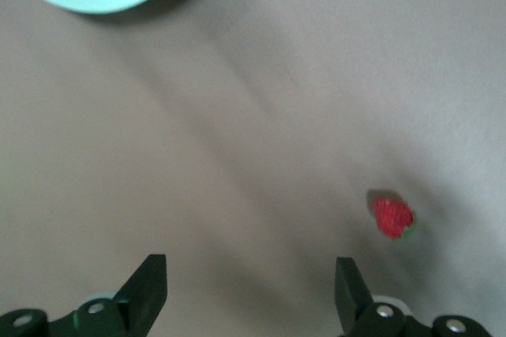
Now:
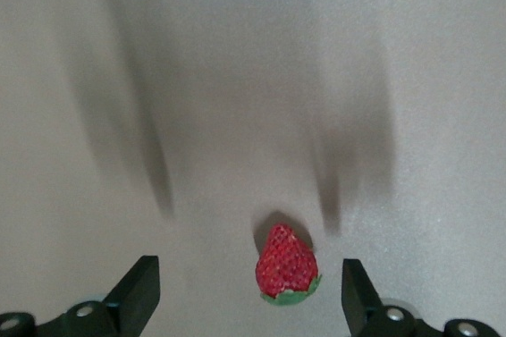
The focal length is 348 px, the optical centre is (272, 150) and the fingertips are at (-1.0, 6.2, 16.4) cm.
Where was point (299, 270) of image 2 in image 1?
[403, 215]
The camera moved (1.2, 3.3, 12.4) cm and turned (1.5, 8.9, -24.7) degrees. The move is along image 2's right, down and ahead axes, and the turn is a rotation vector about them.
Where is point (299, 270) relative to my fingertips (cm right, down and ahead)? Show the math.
Same point in image 1: (403, 215)
Lens distortion: small, but the parallax is too slight for a reliable depth
Estimated depth: about 15.9 cm
Right of the camera = (x - centre x) * depth / focal length = (299 - 272) * 15.9 / 348 = 1.2 cm
Down from the camera = (y - centre y) * depth / focal length = (270 - 150) * 15.9 / 348 = 5.5 cm
Offset = (right, down, depth) - fingertips = (1.2, 5.5, 15.9) - (-1.0, 6.2, 16.4) = (2.2, -0.7, -0.5) cm
Is that point where the fingertips would close? maybe
